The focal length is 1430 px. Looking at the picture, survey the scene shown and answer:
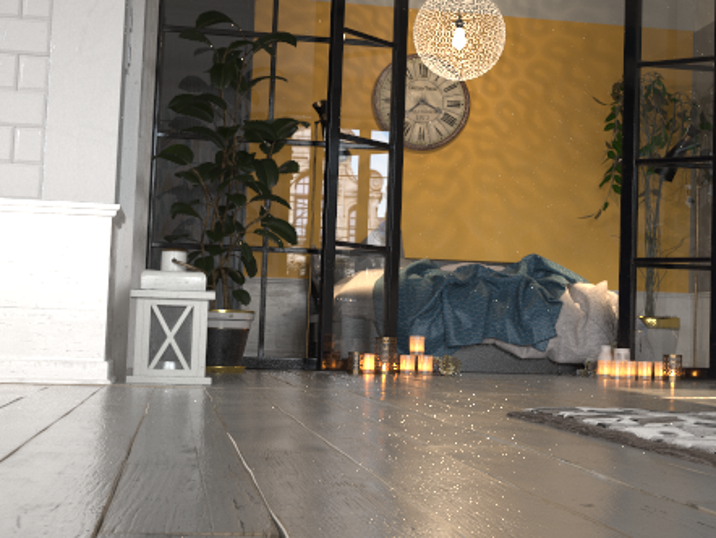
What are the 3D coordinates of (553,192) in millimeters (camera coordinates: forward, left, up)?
(10651, -1463, 576)

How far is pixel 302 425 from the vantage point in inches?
116

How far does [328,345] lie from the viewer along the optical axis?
7.30 meters

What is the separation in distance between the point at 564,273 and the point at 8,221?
4633 mm

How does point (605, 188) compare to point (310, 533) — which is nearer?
point (310, 533)

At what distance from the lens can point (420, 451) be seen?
7.46ft

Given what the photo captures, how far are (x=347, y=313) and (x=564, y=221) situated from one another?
3633 millimetres

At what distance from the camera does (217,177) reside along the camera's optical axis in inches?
277

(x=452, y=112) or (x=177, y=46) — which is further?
(x=452, y=112)

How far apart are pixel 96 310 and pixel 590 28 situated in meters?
6.75

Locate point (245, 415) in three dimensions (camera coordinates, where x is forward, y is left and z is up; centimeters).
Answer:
(324, 25, -32)

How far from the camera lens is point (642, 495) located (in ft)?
5.61

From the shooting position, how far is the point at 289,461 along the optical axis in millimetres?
2044

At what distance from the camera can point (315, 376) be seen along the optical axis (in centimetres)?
657

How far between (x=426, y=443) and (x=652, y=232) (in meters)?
5.62

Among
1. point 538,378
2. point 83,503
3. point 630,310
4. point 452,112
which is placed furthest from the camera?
point 452,112

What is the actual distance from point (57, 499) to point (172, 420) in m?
1.45

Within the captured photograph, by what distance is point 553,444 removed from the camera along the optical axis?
7.97ft

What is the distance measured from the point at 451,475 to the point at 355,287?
561 cm

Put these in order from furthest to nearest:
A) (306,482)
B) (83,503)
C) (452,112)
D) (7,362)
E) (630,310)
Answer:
1. (452,112)
2. (630,310)
3. (7,362)
4. (306,482)
5. (83,503)

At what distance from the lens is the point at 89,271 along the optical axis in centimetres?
484

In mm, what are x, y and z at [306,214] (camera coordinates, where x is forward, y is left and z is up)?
(7748, 268, 293)
